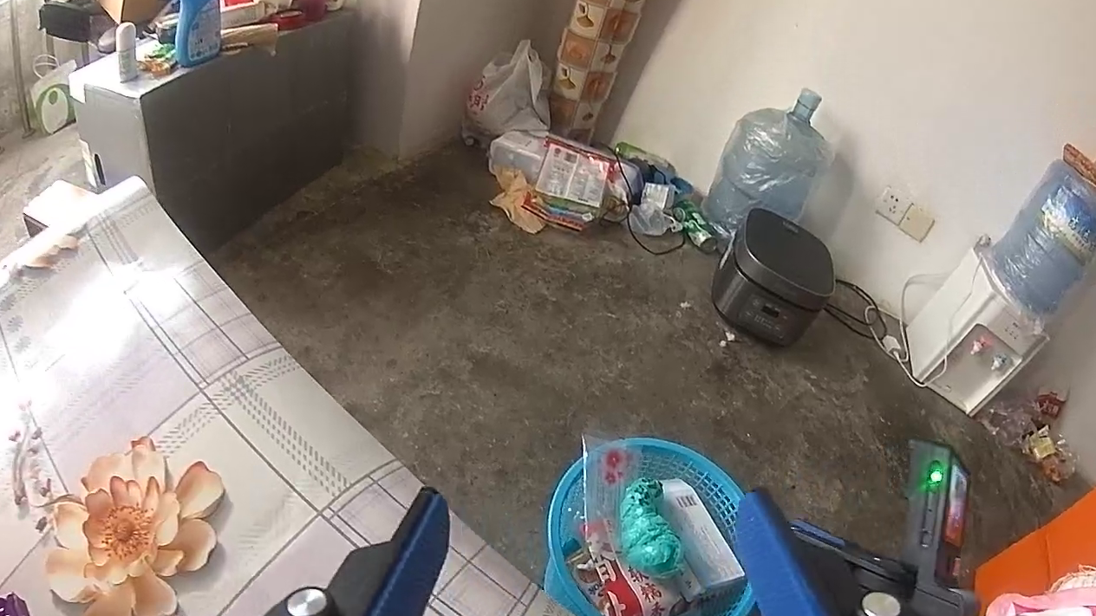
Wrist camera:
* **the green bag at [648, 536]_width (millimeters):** 54
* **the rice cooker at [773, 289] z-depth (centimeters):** 103.7
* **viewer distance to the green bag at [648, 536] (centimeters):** 51.0
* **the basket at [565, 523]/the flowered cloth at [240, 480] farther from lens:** basket
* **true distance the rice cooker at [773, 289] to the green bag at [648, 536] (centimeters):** 70.0
